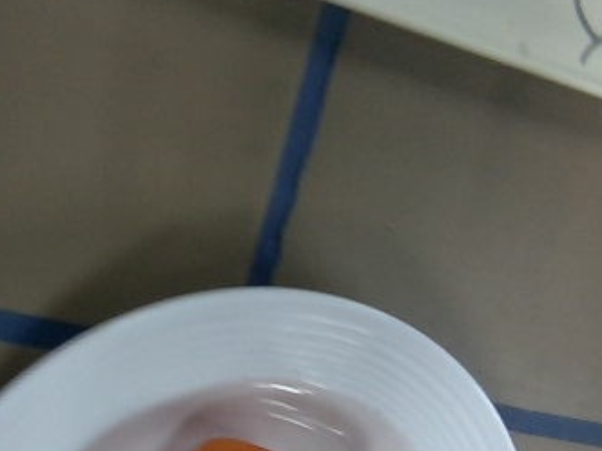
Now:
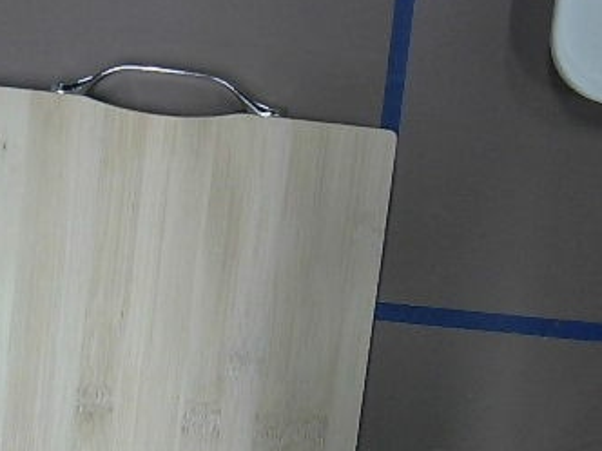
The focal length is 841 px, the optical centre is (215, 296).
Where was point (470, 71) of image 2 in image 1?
out of view
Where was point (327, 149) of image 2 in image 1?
out of view
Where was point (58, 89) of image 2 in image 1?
out of view
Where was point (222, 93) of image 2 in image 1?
out of view
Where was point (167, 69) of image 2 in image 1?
out of view
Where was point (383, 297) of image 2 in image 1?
out of view
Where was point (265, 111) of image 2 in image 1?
out of view
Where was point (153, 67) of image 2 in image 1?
out of view
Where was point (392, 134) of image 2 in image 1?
out of view
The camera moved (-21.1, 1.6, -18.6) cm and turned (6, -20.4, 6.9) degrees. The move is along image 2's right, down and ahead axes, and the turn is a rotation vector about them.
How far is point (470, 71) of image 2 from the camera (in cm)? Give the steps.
Match in image 1: out of view, so can't triangulate
Depth by eye ~ 43.4 cm
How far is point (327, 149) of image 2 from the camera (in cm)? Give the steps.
Match in image 1: out of view, so can't triangulate
Depth by eye ~ 43.3 cm
